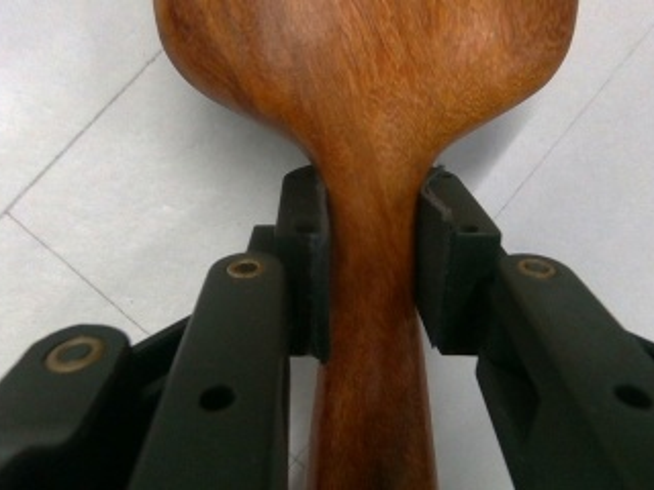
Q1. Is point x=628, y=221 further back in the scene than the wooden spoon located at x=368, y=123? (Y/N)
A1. Y

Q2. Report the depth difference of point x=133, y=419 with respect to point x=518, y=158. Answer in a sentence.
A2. My estimate is -5.0 centimeters.

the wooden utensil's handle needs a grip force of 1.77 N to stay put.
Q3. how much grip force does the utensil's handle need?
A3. it needs a grip force of 1.77 N.

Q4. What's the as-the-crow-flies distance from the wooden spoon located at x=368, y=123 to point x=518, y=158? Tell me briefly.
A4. Around 5.2 centimeters, point to point.

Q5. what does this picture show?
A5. a dark two-fingered gripper is holding a glossy brown wooden utensil by its neck, above a pale surface with thin lines on it.

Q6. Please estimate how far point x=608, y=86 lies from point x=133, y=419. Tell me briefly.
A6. Best guess: 13.6 centimeters.

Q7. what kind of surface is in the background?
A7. a pale, whitish surface with thin dark lines

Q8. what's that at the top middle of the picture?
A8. it's the wide, rounded end of a wooden utensil, like a spoon or spatula.

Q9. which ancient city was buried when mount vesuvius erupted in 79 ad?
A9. pompeii was buried by that eruption, along with nearby herculaneum.

